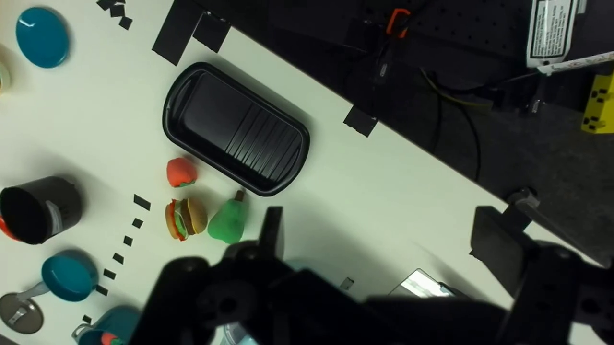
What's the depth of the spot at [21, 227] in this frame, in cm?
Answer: 65.7
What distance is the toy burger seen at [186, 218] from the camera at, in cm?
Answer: 64.9
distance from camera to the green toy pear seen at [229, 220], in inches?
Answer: 25.1
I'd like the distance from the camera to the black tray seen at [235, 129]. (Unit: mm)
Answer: 640
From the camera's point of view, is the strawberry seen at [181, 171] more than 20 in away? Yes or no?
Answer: Yes
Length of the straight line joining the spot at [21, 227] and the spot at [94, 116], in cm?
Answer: 24.5
